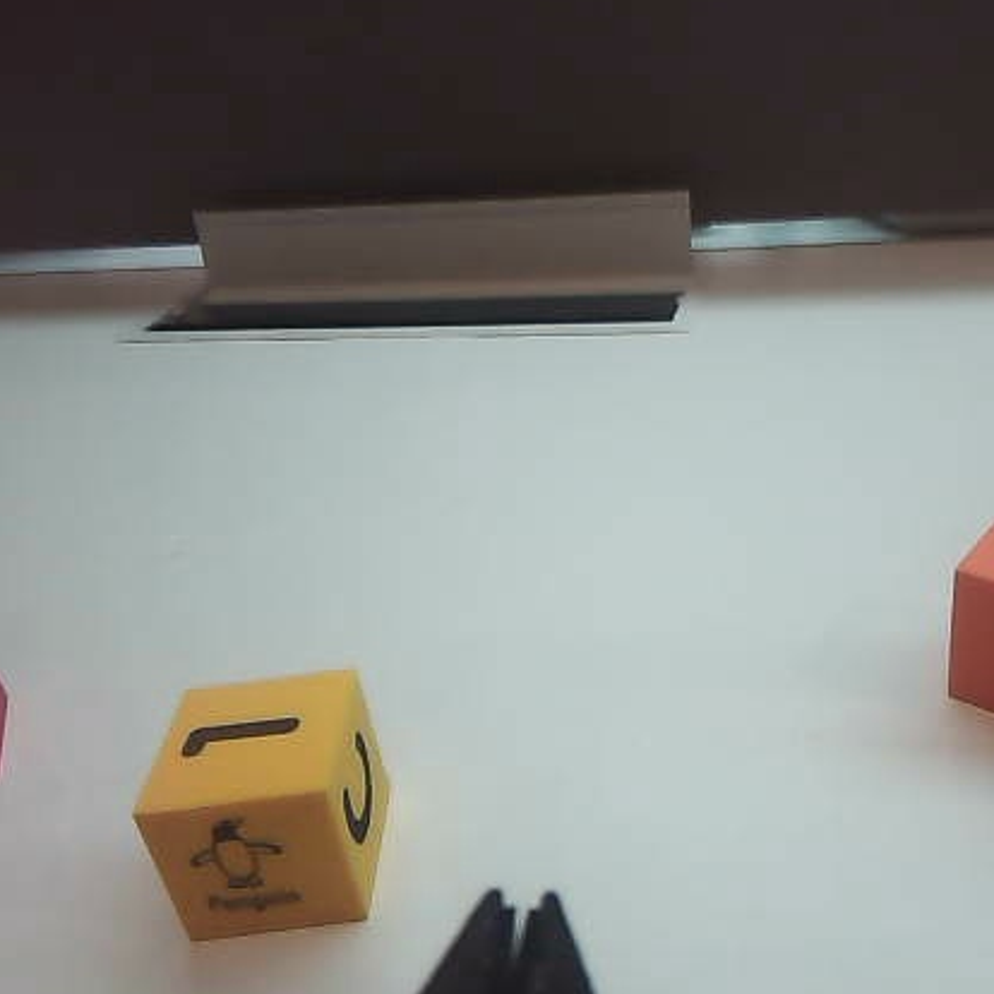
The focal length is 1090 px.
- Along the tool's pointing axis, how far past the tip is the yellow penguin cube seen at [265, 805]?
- For the fingertips to be even with the yellow penguin cube seen at [265, 805], the arm must advance 13.7 centimetres.
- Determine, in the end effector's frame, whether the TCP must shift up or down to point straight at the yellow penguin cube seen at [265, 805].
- In the gripper's frame, pointing straight at the yellow penguin cube seen at [265, 805] requires the gripper to move down.
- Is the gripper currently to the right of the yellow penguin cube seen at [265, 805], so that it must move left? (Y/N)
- Y
